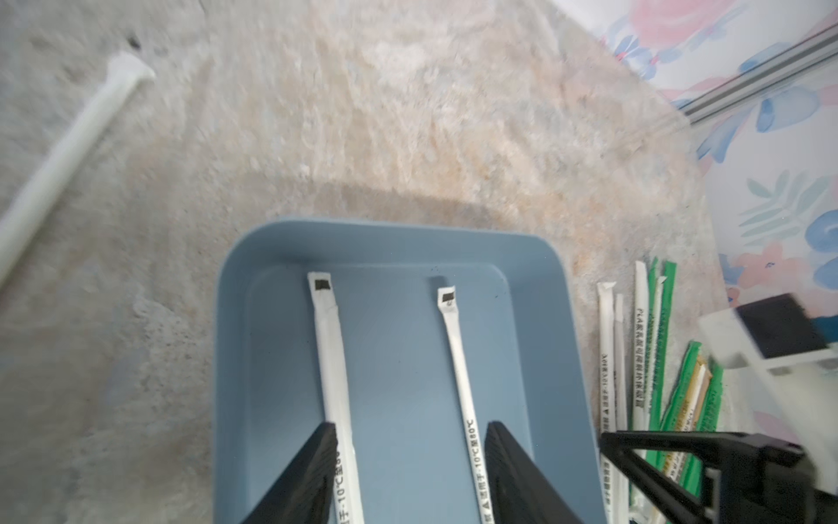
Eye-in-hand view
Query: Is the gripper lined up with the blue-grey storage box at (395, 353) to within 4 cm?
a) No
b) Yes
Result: b
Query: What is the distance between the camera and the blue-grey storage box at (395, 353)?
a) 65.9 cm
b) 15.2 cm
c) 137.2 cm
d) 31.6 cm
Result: b
